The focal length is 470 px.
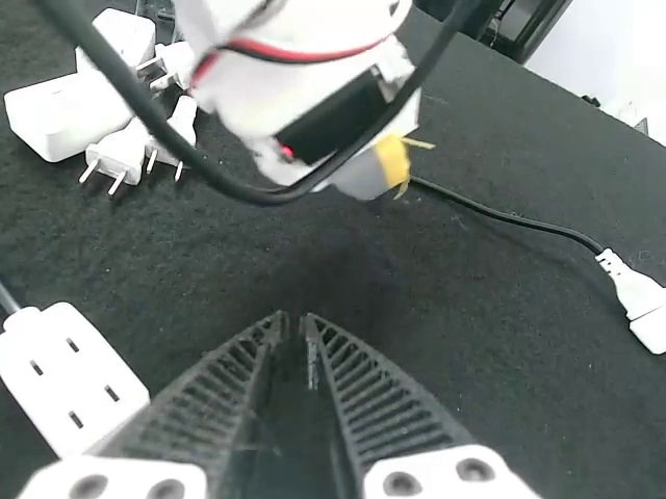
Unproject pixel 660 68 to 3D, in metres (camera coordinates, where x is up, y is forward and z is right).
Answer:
(0.534, 1.431, 1.012)

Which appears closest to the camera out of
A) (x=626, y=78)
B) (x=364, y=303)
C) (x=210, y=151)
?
(x=364, y=303)

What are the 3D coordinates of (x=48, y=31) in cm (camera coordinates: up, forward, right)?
(10.7, 23.8, -14.0)

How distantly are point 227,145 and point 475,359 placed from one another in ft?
0.516

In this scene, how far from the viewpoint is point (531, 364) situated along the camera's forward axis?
22.3cm

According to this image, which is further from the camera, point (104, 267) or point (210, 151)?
point (210, 151)

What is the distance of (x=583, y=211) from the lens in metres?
0.287

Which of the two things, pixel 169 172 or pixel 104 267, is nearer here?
pixel 104 267

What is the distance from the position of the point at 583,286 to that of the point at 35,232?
263 mm

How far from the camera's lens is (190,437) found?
8.8cm

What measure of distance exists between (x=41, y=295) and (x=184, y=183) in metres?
0.074

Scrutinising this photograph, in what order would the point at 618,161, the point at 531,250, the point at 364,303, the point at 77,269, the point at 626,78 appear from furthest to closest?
the point at 626,78 → the point at 618,161 → the point at 531,250 → the point at 364,303 → the point at 77,269

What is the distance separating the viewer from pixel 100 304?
0.586 ft

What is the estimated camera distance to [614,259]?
0.844 ft

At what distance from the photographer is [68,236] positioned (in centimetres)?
18.8

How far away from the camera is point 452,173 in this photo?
0.888 feet

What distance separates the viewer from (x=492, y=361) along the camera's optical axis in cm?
21.7

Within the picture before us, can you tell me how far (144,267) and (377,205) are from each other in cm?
11.6

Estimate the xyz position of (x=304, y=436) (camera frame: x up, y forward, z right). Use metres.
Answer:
(-0.064, 0.158, -0.008)

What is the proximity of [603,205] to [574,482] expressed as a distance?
17.1 cm

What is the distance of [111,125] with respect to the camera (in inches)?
8.75

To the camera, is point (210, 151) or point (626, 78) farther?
point (626, 78)

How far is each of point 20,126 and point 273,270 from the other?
0.125 m
